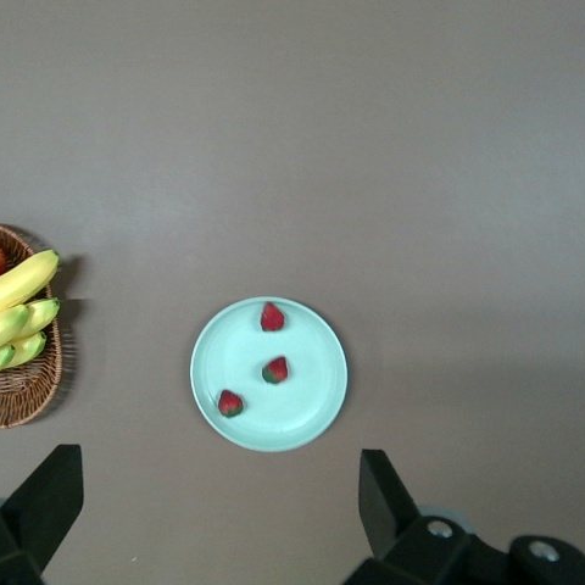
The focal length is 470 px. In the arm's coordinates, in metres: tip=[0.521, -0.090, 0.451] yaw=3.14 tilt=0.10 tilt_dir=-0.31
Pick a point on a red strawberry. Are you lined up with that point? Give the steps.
Red strawberry: at (276, 371)
Going straight down, the gripper lands at: (276, 327)
Offset right in the picture: about -0.002 m
Offset up in the picture: about -0.057 m
Picture right, in the arm's axes = (cos(yaw), sin(yaw)) = (cos(3.14), sin(3.14)) = (-1.000, 0.002)
Picture up, in the arm's axes = (-sin(yaw), cos(yaw)) = (-0.002, -1.000)
Move = offset right * picture right + offset up * picture up = -0.002 * (-1.000, 0.002) + (-0.057) * (-0.002, -1.000) = (0.002, 0.057) m
New position = tip + move = (0.521, -0.090) + (0.002, 0.057) = (0.523, -0.033) m
Length of the move = sqrt(0.002^2 + 0.057^2) = 0.057 m
Lined up (within 0.02 m)? 0.057 >= 0.02, so no
